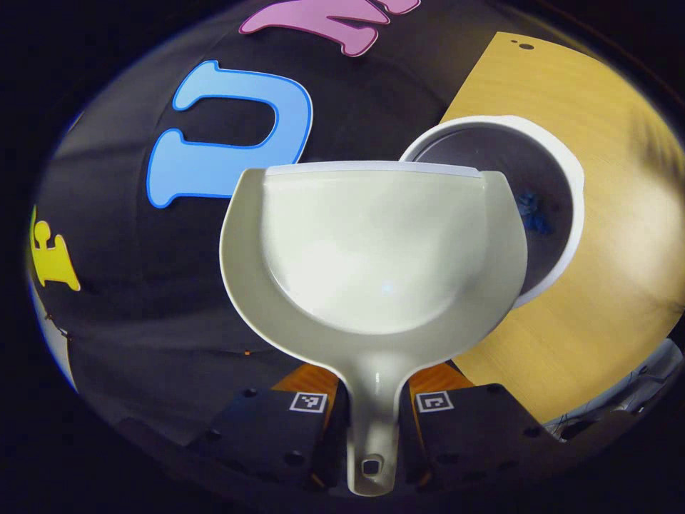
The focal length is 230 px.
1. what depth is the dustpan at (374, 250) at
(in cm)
14.3 centimeters.
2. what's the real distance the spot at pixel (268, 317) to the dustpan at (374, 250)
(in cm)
8.0 centimeters.
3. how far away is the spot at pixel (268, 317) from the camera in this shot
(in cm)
12.4 centimeters.
